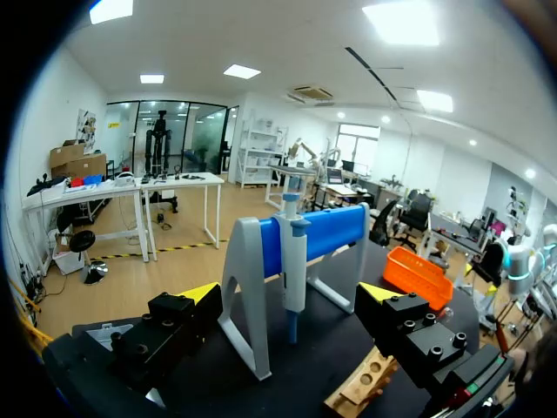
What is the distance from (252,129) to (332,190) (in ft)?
10.752

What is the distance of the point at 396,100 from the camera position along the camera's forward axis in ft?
8.513

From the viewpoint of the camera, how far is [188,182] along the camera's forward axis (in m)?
1.433

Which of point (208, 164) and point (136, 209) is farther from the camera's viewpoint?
point (208, 164)

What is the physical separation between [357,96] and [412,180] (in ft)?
9.107

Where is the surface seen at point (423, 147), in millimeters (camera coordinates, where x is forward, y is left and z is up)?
(3830, -3750, 1951)

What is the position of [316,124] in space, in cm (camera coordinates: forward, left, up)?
(550.3, -94.2, 310.2)

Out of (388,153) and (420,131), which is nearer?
(420,131)

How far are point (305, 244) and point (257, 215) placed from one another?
9.380ft

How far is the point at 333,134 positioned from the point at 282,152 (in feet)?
8.065

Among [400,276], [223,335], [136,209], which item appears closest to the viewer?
[223,335]

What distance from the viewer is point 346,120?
17.209ft

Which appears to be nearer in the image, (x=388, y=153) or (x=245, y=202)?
(x=245, y=202)

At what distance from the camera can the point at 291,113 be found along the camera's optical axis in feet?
15.738

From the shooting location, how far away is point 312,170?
367.5 cm

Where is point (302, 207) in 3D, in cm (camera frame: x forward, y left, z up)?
(326.2, -25.9, 18.3)

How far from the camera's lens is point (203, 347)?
26.3 centimetres

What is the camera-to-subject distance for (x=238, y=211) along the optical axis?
9.938 ft

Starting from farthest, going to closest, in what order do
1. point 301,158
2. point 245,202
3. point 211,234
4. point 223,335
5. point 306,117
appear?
point 306,117, point 301,158, point 245,202, point 211,234, point 223,335

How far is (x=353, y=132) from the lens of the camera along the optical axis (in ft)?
18.141

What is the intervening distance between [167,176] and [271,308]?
1.695 m

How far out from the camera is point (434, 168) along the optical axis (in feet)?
12.068

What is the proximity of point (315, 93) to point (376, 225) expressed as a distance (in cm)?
361.9
